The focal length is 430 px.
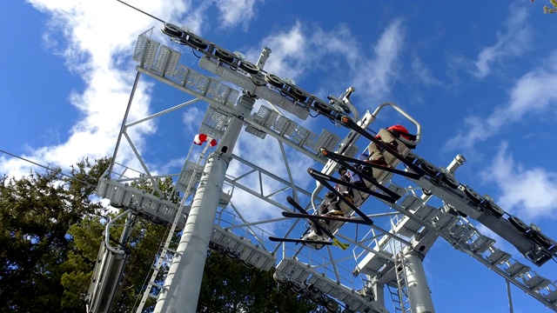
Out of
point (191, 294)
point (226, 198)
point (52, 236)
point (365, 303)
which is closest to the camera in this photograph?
point (191, 294)

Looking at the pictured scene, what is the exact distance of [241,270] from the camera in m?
25.6

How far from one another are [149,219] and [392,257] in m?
10.0

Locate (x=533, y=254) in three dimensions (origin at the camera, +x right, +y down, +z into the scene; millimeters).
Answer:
(9439, 3618, 16062)

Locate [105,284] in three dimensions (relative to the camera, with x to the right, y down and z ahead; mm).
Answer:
(-4676, 3474, 11766)

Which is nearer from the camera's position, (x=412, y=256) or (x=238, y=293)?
(x=412, y=256)

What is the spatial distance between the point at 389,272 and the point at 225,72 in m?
11.3

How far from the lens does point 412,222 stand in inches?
671

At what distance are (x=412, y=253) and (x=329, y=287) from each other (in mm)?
3586

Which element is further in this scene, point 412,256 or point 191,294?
point 412,256

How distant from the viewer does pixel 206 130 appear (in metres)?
13.5

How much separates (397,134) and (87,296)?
10.1 metres

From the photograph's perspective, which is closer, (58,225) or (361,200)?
(361,200)

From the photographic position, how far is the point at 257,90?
13086 mm

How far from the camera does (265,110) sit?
43.6 feet

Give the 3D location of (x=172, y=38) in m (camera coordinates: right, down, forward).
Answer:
(-3.05, -3.40, 12.53)

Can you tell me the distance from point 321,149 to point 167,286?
4644 millimetres

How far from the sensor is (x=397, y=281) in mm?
18359

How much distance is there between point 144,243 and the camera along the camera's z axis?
20.5 metres

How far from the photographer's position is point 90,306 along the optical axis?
39.8 ft

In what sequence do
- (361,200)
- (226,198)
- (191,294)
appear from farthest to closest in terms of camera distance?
(226,198) → (361,200) → (191,294)

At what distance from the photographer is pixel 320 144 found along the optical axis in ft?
45.1

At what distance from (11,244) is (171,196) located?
41.7 ft
